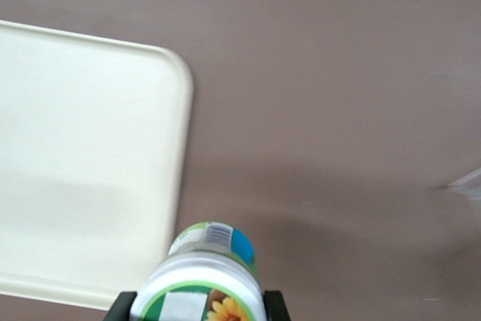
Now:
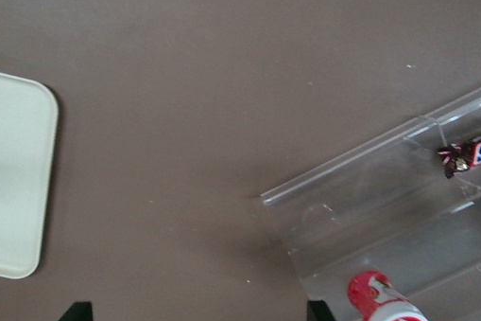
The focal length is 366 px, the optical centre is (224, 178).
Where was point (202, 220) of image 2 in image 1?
[377, 222]
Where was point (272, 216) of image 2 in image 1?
[470, 211]
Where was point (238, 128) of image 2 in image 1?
[430, 96]
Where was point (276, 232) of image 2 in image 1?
[474, 232]
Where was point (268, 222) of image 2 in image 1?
[465, 219]
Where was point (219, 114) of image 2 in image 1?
[406, 78]
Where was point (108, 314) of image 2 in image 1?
out of view
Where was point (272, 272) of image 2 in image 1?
[466, 285]
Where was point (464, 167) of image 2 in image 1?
out of view
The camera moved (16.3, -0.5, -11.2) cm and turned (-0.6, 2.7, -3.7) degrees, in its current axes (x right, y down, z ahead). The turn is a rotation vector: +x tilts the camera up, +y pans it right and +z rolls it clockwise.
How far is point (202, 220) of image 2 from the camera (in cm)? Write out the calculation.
Same point in image 1: (377, 222)
Lens distortion: small
Corrected for the turn = (377, 222) rotated by (0.6, -2.7, 3.7) degrees = (354, 226)
Disparity in x = 354 - 202 = 152 px
Pixels from centre = 354 - 224 = 130 px
Depth = (focal length · move right - pixels from centre · move ahead) / disparity = (366 · 16.3 - 130 · (-11.2)) / 152 = (5965.8 - (-1456)) / 152 = 7421.8 / 152 = 48.8 cm
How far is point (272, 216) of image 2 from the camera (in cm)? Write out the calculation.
Same point in image 1: (470, 211)
Lens distortion: small
Corrected for the turn = (470, 211) rotated by (0.6, -2.7, 3.7) degrees = (443, 221)
Disparity in x = 443 - 272 = 171 px
Pixels from centre = 443 - 224 = 219 px
Depth = (focal length · move right - pixels from centre · move ahead) / disparity = (366 · 16.3 - 219 · (-11.2)) / 171 = (5965.8 - (-2452.8)) / 171 = 8418.6 / 171 = 49.2 cm
